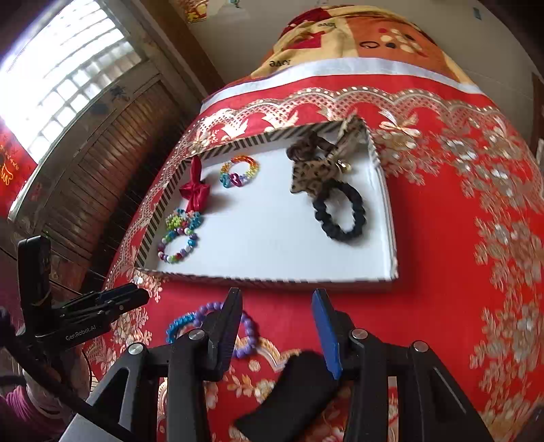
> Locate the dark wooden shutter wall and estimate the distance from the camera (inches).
(102, 163), 15.9 in
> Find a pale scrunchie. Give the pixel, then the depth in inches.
Pale scrunchie not found.
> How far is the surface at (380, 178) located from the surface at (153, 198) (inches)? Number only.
17.6
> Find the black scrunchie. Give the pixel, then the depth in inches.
(340, 211), 8.8 in
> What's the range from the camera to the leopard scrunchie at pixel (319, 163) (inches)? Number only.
8.9
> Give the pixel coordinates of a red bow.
(194, 190)
